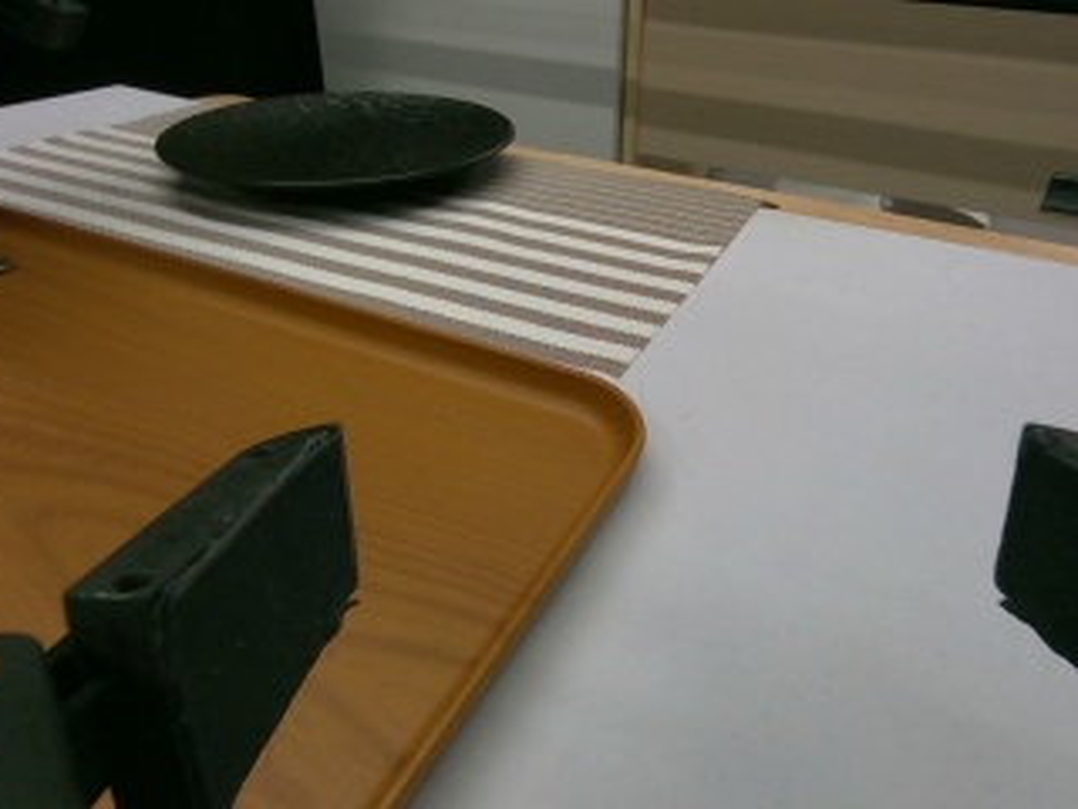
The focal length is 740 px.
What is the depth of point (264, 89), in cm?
139.8
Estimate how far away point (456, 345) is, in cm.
26.4
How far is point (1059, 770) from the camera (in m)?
0.154
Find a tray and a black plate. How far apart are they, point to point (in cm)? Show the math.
Tray: pixel (106, 365), depth: about 25.7 cm
Black plate: pixel (325, 143), depth: about 47.0 cm
Offset in the image plane: about 15.4 cm
Depth offset = 47.0 - 25.7 = 21.3 cm
Distance = sqrt(offset in the image plane^2 + depth offset^2) = sqrt(15.4^2 + 21.3^2) = 26.3 cm
